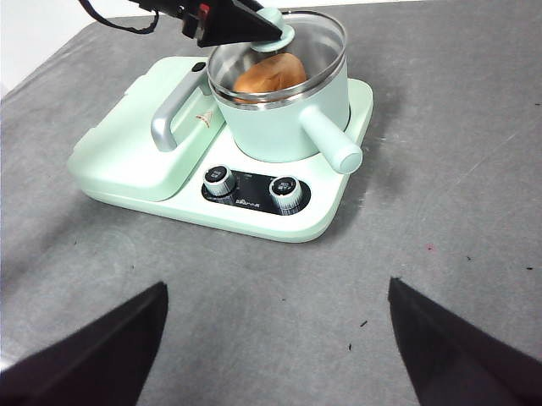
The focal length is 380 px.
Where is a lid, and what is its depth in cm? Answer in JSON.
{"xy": [318, 42], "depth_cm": 44.5}
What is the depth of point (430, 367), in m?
0.10
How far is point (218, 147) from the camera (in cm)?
49.3
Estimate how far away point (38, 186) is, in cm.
62.3
